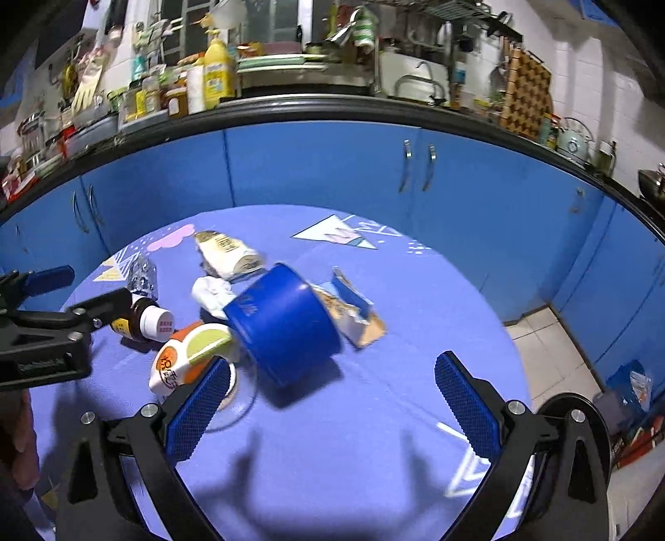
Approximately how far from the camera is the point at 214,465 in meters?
0.13

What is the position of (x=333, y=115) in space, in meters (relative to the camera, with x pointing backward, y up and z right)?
(-0.387, 0.297, 0.002)

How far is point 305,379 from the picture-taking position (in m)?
0.19

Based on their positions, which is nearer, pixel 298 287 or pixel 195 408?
pixel 195 408

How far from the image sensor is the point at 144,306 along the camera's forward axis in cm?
18.6

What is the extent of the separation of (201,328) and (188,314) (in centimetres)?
7.9

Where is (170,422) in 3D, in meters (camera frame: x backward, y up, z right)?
(-0.060, -0.045, -0.052)

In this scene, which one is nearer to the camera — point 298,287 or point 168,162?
point 298,287

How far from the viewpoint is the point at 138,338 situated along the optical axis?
182 mm

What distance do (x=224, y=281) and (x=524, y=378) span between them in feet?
1.04

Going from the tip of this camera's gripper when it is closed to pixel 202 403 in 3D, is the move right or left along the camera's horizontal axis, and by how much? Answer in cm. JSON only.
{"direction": "left", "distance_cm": 5.0}

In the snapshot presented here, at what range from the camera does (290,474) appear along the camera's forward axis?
0.13m

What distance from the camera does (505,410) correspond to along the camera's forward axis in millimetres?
61

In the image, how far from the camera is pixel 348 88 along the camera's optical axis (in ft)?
2.50

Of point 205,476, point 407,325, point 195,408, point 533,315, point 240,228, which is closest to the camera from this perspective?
point 195,408

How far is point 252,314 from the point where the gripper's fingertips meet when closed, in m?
0.06

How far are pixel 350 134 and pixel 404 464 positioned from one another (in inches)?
19.03

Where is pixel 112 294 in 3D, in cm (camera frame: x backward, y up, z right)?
(-11.3, -0.8, -13.4)

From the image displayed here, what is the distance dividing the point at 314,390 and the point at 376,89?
0.91 m

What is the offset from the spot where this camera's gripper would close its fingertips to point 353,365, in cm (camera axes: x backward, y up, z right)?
(-7.4, -3.2, 1.6)

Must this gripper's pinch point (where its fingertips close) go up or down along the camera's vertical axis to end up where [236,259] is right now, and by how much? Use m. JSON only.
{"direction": "up", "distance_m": 0.061}

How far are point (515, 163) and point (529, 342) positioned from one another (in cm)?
86.2

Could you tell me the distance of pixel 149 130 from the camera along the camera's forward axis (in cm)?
32.7

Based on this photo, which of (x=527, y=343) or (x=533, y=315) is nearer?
(x=527, y=343)

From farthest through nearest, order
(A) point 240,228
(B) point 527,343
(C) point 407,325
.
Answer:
(B) point 527,343, (A) point 240,228, (C) point 407,325

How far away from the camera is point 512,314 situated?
3.147 ft

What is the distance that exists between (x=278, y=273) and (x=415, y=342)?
140 millimetres
